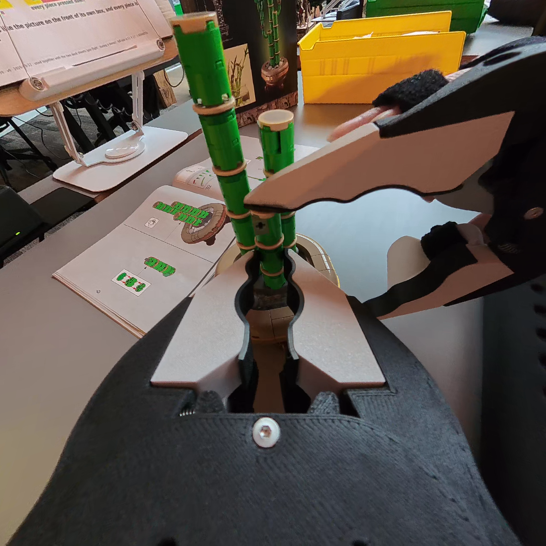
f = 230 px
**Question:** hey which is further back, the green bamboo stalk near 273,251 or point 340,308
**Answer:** green bamboo stalk near 273,251

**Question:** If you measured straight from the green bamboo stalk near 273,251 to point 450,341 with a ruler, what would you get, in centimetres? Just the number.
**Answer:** 16.7

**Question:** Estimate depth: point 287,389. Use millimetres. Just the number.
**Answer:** 175

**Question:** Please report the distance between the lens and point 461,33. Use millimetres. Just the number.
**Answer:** 369

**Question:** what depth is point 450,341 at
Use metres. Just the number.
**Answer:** 0.186

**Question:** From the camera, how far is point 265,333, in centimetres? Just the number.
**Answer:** 15.5

